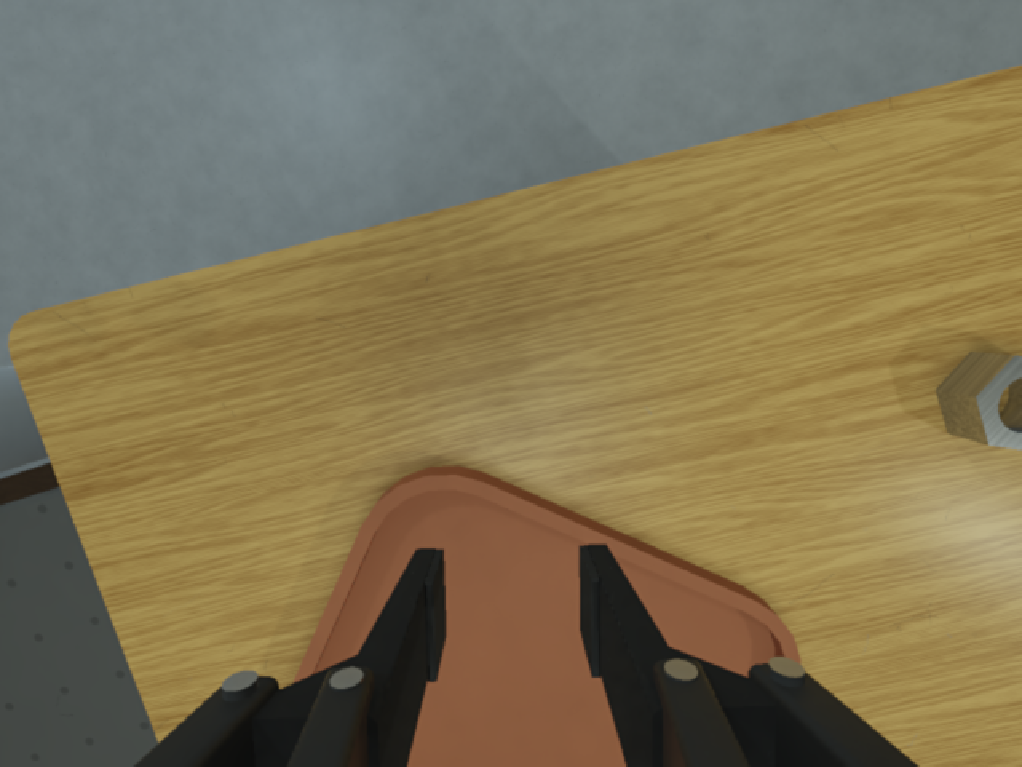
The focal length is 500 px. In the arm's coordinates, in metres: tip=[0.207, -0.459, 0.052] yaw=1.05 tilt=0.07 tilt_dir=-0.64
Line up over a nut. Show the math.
Nut: at (979, 400)
Spot straight below the gripper: (511, 460)
Error right in the picture ≈ 0.196 m
Error up in the picture ≈ 0.027 m
Picture right, in the arm's axes = (cos(yaw), sin(yaw)) = (cos(1.05), sin(1.05)) = (0.498, 0.867)
Picture up, in the arm's axes = (-sin(yaw), cos(yaw)) = (-0.867, 0.498)
Move = error right × picture right + error up × picture up = 0.196 × (0.498, 0.867) + 0.027 × (-0.867, 0.498) = (0.074, 0.183) m
New position = tip + move = (0.207, -0.459) + (0.074, 0.183) = (0.281, -0.276) m
Length of the move = √(0.074² + 0.183²) = 0.197 m
Lined up before the move (within 0.02 m)? 0.197 ≥ 0.02, so no
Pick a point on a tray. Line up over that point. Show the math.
Tray: at (524, 619)
Spot straight below the gripper: (511, 460)
Error right in the picture ≈ 0.004 m
Error up in the picture ≈ -0.078 m
Picture right, in the arm's axes = (cos(yaw), sin(yaw)) = (cos(1.05), sin(1.05)) = (0.498, 0.867)
Picture up, in the arm's axes = (-sin(yaw), cos(yaw)) = (-0.867, 0.498)
Move = error right × picture right + error up × picture up = 0.004 × (0.498, 0.867) + (-0.078) × (-0.867, 0.498) = (0.070, -0.035) m
New position = tip + move = (0.207, -0.459) + (0.070, -0.035) = (0.277, -0.494) m
Length of the move = √(0.070² + (-0.035)²) = 0.078 m
Lined up before the move (within 0.02 m)? 0.078 ≥ 0.02, so no
